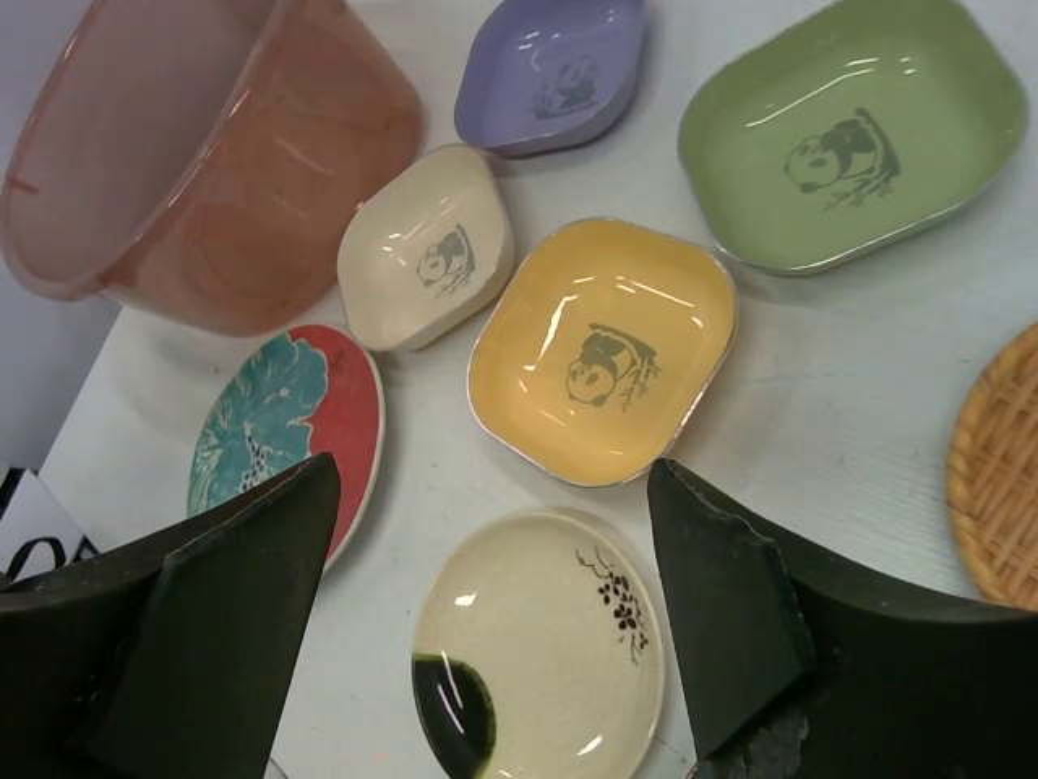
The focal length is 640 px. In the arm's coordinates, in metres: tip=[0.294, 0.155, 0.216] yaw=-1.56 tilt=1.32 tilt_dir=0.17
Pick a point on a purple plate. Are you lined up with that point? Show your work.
Purple plate: pixel (549, 80)
Spot straight below the gripper: (723, 569)
Error right in the image ≈ -0.085 m
Error up in the image ≈ 0.364 m
Image right, in the arm's axes = (cos(yaw), sin(yaw)) = (cos(-1.56), sin(-1.56)) = (0.011, -1.000)
Image up, in the arm's axes = (-sin(yaw), cos(yaw)) = (1.000, 0.011)
Move = error right × image right + error up × image up = -0.085 × (0.011, -1.000) + 0.364 × (1.000, 0.011) = (0.363, 0.089) m
Goal = tip + move = (0.294, 0.155) + (0.363, 0.089) = (0.657, 0.244) m
Distance to move = √(0.363² + 0.089²) = 0.374 m
Lined up (within 0.02 m)? 0.374 ≥ 0.02, so no
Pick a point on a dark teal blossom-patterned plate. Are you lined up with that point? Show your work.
Dark teal blossom-patterned plate: pixel (539, 656)
Spot straight below the gripper: (723, 569)
Error right in the image ≈ -0.102 m
Error up in the image ≈ -0.040 m
Image right, in the arm's axes = (cos(yaw), sin(yaw)) = (cos(-1.56), sin(-1.56)) = (0.011, -1.000)
Image up, in the arm's axes = (-sin(yaw), cos(yaw)) = (1.000, 0.011)
Move = error right × image right + error up × image up = -0.102 × (0.011, -1.000) + (-0.040) × (1.000, 0.011) = (-0.041, 0.102) m
Goal = tip + move = (0.294, 0.155) + (-0.041, 0.102) = (0.253, 0.257) m
Distance to move = √((-0.041)² + 0.102²) = 0.110 m
Lined up (within 0.02 m)? 0.110 ≥ 0.02, so no
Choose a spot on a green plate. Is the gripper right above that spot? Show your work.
Green plate: pixel (849, 133)
Spot straight below the gripper: (723, 569)
Error right in the image ≈ 0.096 m
Error up in the image ≈ 0.223 m
Image right, in the arm's axes = (cos(yaw), sin(yaw)) = (cos(-1.56), sin(-1.56)) = (0.011, -1.000)
Image up, in the arm's axes = (-sin(yaw), cos(yaw)) = (1.000, 0.011)
Move = error right × image right + error up × image up = 0.096 × (0.011, -1.000) + 0.223 × (1.000, 0.011) = (0.224, -0.094) m
Goal = tip + move = (0.294, 0.155) + (0.224, -0.094) = (0.518, 0.061) m
Distance to move = √(0.224² + (-0.094)²) = 0.243 m
Lined up (within 0.02 m)? 0.243 ≥ 0.02, so no
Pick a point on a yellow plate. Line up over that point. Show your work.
Yellow plate: pixel (600, 349)
Spot straight below the gripper: (723, 569)
Error right in the image ≈ -0.057 m
Error up in the image ≈ 0.132 m
Image right, in the arm's axes = (cos(yaw), sin(yaw)) = (cos(-1.56), sin(-1.56)) = (0.011, -1.000)
Image up, in the arm's axes = (-sin(yaw), cos(yaw)) = (1.000, 0.011)
Move = error right × image right + error up × image up = -0.057 × (0.011, -1.000) + 0.132 × (1.000, 0.011) = (0.131, 0.058) m
Goal = tip + move = (0.294, 0.155) + (0.131, 0.058) = (0.425, 0.213) m
Distance to move = √(0.131² + 0.058²) = 0.143 m
Already lined up (within 0.02 m)? 0.143 ≥ 0.02, so no
